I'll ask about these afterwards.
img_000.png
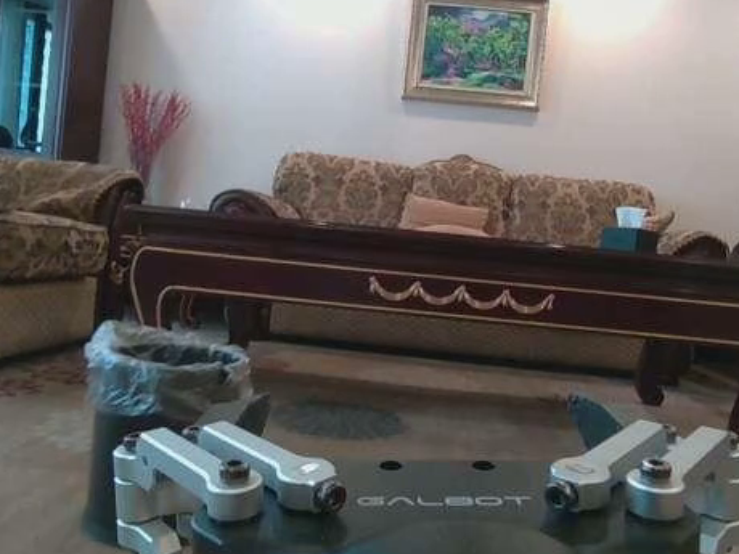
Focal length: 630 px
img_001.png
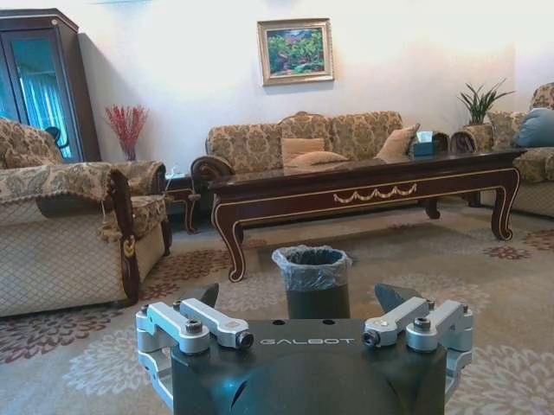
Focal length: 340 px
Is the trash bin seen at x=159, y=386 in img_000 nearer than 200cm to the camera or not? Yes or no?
yes
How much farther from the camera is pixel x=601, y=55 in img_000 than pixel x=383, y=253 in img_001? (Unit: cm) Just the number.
162
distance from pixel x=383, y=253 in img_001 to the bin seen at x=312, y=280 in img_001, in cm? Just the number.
100
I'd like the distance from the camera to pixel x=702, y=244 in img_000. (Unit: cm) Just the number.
259
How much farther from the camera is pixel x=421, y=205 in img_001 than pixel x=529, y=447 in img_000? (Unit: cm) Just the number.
148
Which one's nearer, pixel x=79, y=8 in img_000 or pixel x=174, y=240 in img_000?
pixel x=174, y=240 in img_000
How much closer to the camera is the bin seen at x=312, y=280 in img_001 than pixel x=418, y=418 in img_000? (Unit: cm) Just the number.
69
